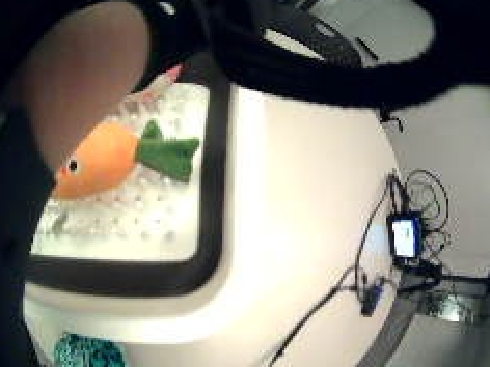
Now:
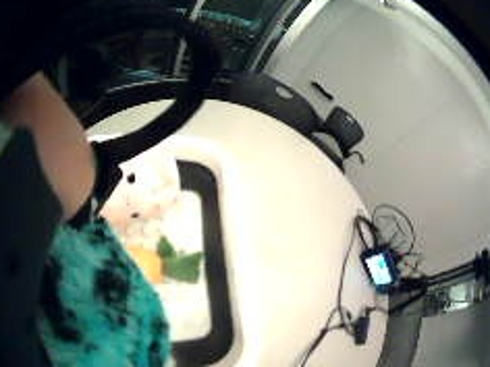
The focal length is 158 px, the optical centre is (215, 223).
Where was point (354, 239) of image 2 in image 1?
[384, 196]
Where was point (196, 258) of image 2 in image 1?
[189, 146]
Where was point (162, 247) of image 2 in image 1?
[150, 140]
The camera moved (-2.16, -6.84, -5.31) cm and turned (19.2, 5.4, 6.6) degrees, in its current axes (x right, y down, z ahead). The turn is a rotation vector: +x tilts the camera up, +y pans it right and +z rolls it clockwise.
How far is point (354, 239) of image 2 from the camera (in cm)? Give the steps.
Match in image 1: (384, 196)
Lens distortion: too large to triangulate
Depth by eye ~ 36.5 cm
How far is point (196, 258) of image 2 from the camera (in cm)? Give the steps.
Match in image 1: (189, 146)
Lens distortion: too large to triangulate
Depth by eye ~ 21.6 cm
